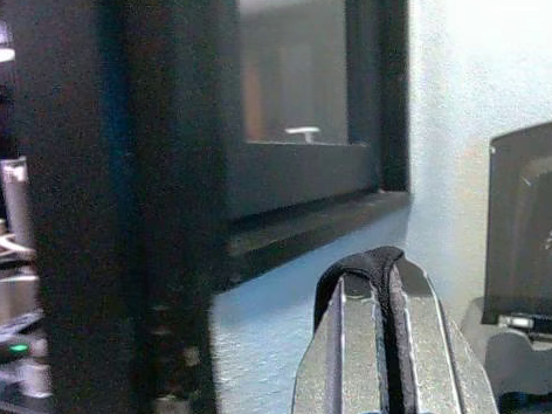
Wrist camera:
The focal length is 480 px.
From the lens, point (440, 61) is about 74.6 centimetres away.
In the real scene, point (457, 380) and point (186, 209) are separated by 24.3 centimetres, point to point.
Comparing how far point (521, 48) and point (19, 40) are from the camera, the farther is point (521, 48).
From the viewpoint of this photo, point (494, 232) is 61.7 centimetres away.
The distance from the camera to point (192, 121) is 29.2 centimetres.
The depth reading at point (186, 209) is 29.7 centimetres.
